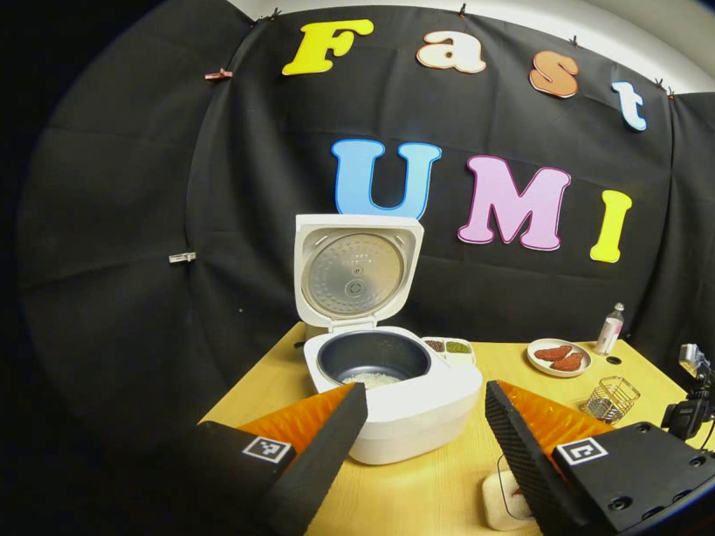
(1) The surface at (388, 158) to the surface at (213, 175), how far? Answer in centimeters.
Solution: Roughly 61.4 cm
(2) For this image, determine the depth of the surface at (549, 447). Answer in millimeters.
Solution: Roughly 62 mm
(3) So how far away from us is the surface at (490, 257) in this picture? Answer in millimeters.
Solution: Roughly 784 mm
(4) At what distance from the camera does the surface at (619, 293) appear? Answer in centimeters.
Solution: Roughly 71.9 cm
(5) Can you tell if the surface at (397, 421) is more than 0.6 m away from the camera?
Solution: No
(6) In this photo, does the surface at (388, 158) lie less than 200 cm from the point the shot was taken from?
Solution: Yes
